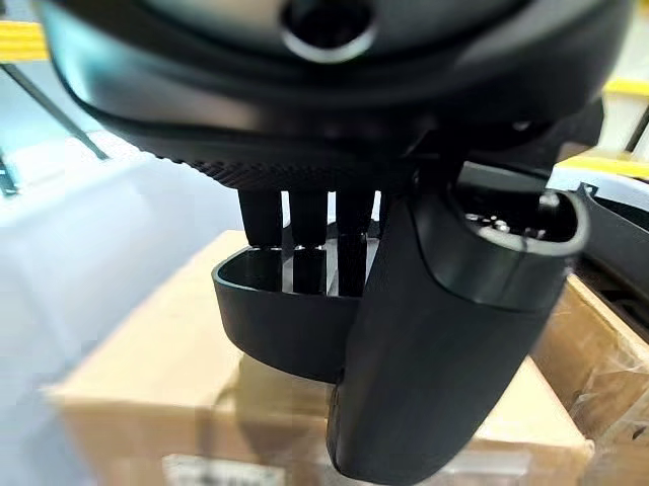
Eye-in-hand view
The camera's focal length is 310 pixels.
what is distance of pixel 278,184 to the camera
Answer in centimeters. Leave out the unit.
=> 8.3
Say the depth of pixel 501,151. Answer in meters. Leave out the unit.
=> 0.059
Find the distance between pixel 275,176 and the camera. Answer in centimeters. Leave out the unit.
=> 7.7
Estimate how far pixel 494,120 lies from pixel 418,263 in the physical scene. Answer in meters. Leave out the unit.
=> 0.029
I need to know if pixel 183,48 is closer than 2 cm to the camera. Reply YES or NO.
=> NO
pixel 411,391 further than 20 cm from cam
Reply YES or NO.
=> NO
